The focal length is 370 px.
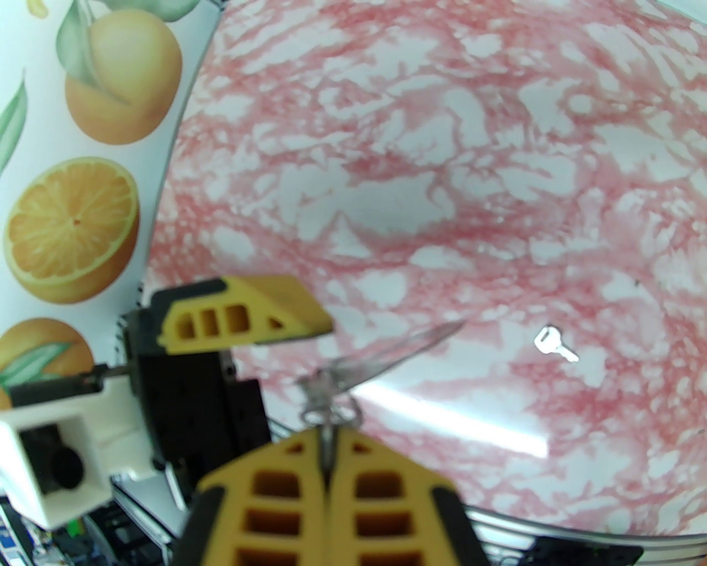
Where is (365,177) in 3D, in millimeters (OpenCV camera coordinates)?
(39, -103, 418)

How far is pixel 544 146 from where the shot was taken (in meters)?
0.321

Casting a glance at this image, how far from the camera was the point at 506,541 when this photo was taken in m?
0.306

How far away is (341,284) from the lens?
42.8 centimetres

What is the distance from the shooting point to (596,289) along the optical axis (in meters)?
0.292

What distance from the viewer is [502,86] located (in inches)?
13.44

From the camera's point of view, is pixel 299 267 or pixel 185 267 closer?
pixel 299 267

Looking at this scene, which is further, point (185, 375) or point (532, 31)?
point (532, 31)

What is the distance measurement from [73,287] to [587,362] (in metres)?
0.799

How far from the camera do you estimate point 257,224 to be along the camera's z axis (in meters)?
0.490

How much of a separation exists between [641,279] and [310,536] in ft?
1.269

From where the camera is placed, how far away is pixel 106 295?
637 millimetres

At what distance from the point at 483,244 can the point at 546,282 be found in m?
0.079

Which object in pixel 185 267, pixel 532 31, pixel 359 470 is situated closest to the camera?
pixel 359 470

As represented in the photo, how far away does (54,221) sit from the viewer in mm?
502

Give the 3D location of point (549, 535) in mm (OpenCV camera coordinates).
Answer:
(264, 325, 280)

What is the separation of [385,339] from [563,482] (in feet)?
0.917

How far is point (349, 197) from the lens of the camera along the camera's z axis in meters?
0.427

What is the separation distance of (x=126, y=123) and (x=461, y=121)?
581 mm

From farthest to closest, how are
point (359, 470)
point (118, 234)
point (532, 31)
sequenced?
point (118, 234)
point (532, 31)
point (359, 470)

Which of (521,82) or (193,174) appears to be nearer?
(521,82)

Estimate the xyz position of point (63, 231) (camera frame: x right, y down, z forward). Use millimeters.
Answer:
(-481, -63, 522)

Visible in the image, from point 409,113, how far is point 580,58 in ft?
0.766
